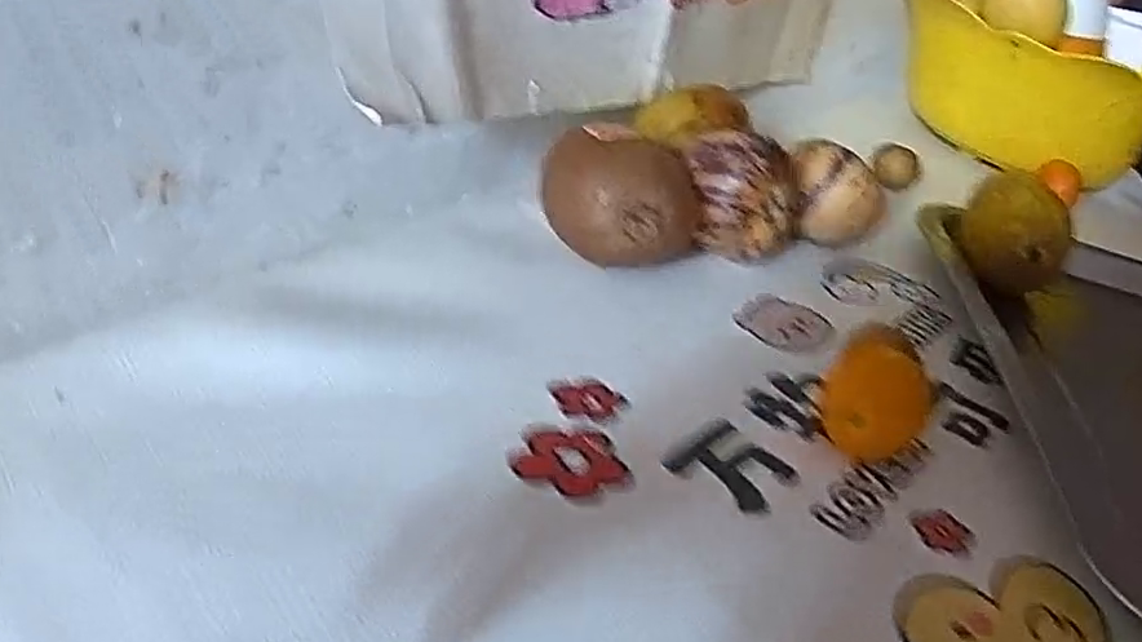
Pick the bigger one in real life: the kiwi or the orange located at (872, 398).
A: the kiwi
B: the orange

A: the kiwi

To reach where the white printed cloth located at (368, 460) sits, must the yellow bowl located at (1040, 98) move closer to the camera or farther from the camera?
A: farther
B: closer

B: closer

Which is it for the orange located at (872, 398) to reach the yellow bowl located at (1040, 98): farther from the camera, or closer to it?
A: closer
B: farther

B: farther

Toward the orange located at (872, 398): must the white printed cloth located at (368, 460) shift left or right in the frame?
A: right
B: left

A: right

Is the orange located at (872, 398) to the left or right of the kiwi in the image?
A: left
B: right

B: right

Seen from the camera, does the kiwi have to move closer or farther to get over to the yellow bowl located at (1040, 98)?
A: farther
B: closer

A: farther

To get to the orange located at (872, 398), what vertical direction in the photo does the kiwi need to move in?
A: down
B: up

A: down

